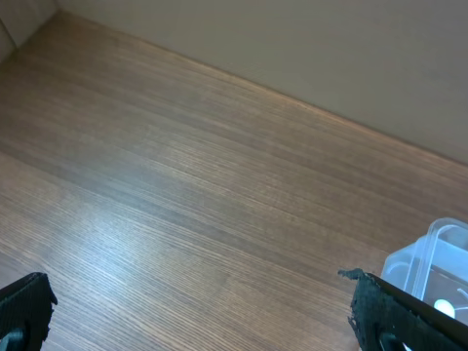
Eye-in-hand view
Aligning the TCP with the container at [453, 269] requires a shift to the right.
Looking down the gripper's axis, the fingertips are behind the container by 0.201m.
